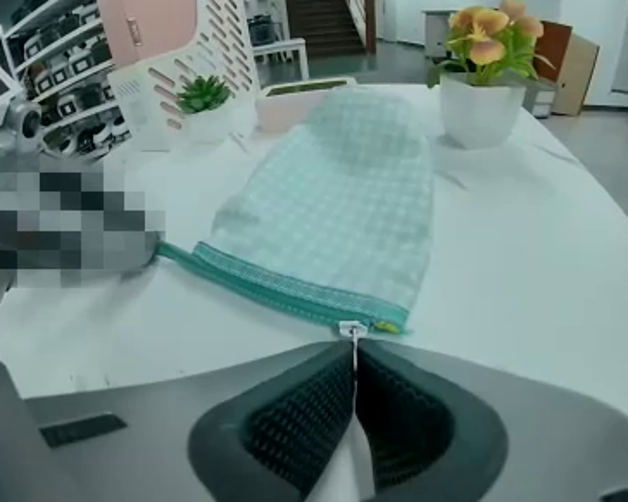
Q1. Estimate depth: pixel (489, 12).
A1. 13.5 cm.

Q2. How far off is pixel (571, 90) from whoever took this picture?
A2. 159.0 cm.

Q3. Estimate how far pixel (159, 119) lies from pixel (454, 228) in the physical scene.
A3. 37.7 cm.

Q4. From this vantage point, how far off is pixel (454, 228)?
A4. 15.7 cm.

